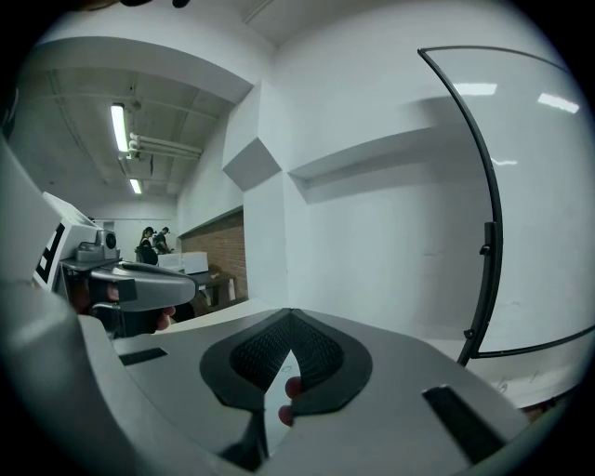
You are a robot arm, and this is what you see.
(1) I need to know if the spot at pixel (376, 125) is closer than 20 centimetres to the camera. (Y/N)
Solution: N
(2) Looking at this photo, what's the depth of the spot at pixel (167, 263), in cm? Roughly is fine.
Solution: approx. 153 centimetres
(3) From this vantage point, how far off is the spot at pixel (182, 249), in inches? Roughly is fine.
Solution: approx. 159 inches
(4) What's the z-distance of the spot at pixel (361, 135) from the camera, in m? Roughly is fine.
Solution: approx. 0.44 metres
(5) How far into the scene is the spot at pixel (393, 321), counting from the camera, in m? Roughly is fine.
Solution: approx. 0.52 metres
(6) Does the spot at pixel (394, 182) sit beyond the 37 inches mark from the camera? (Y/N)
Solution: N
